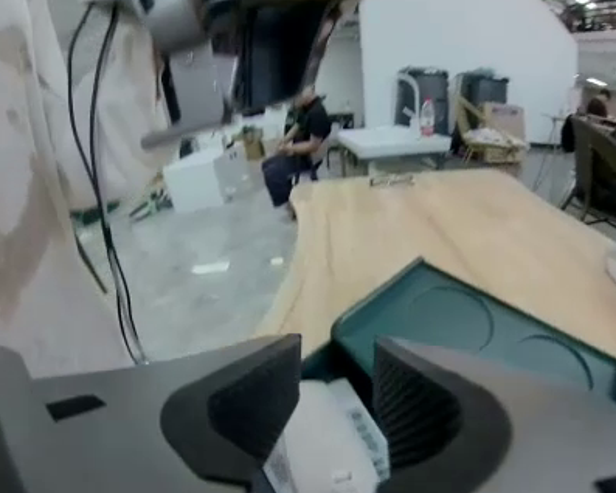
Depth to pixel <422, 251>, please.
around 39cm
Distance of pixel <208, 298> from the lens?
around 147cm
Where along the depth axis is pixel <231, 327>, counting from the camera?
around 127cm
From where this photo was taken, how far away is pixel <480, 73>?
around 177cm
